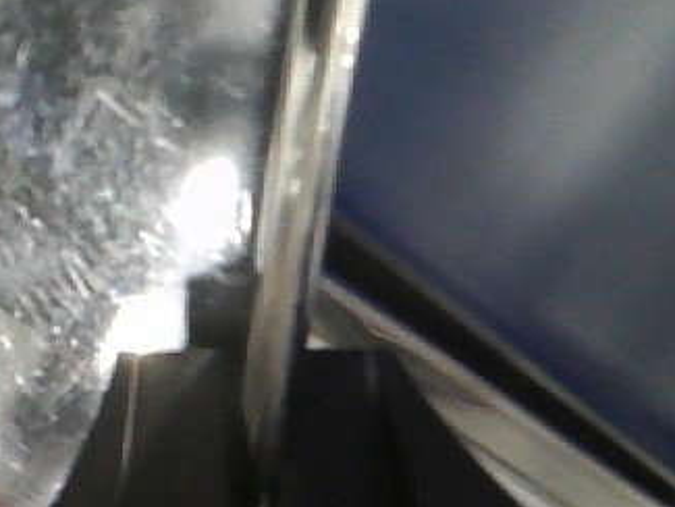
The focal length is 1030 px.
Input: Say the depth of the shiny tray floor at 42,55. I need it in millimeters.
Output: 133mm
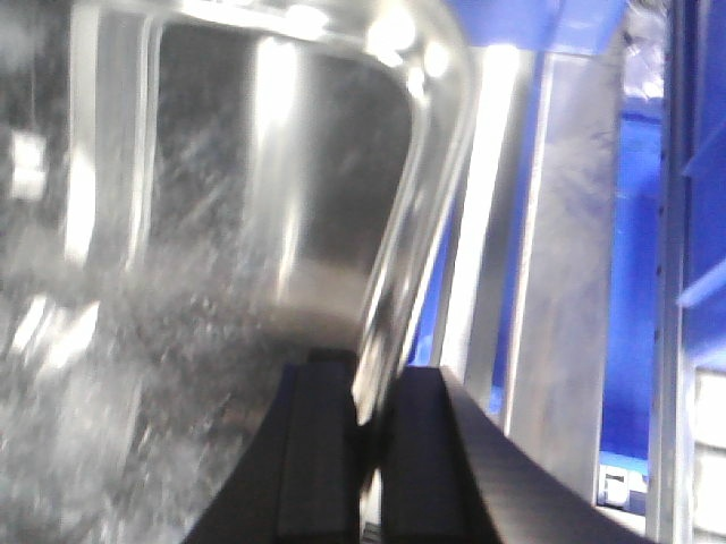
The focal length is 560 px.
Input: Say the depth of the steel rail at 556,251. I need it in millimeters.
Output: 256mm
